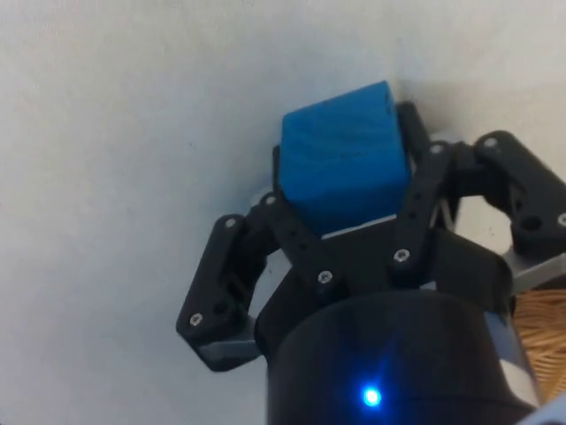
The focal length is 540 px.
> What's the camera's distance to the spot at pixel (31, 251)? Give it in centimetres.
31.7 centimetres.
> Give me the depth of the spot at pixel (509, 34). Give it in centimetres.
Maybe 21.3 centimetres.
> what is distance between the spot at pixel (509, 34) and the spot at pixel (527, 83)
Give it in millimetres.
It comes to 24 millimetres.
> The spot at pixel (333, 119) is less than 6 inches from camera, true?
No
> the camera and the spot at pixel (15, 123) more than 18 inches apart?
No
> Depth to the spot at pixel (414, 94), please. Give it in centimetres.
Close to 23.3 centimetres.
